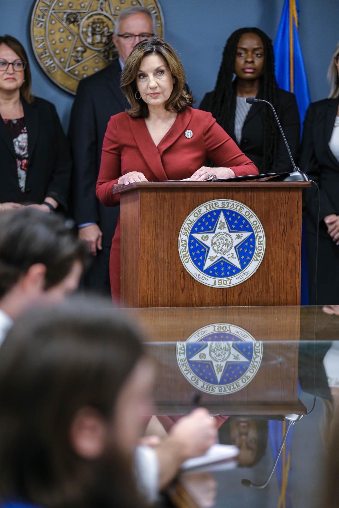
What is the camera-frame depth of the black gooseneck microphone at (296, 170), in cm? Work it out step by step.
Edges: (253, 96), (295, 181)
Physical size parallel to the image plane ≈ 34.8 cm
Apparent size = √((295 - 253)² + (181 - 96)²) = 95 px
Focal length ≈ 1320 px
Distance from the camera = focal length · physical size / apparent size = 1320 · 34.8 / 95 = 483.5 cm
